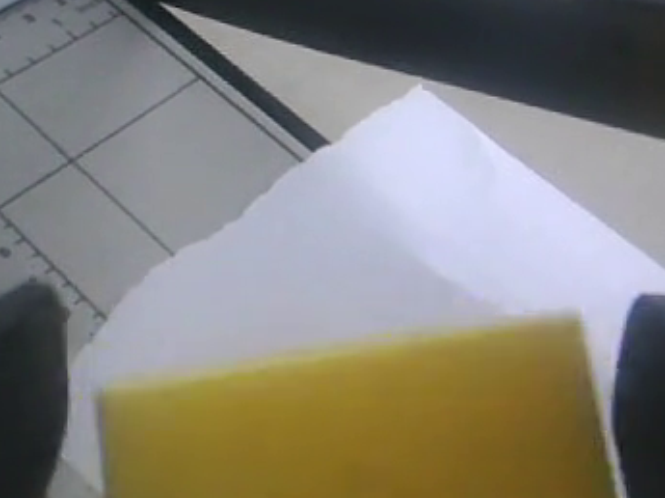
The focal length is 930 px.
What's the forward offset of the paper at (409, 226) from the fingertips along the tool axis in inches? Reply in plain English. Around 3.7 in forward.
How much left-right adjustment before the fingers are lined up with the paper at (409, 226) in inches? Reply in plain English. From here, 0.6 in to the right.
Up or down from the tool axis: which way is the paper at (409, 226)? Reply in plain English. Go down.
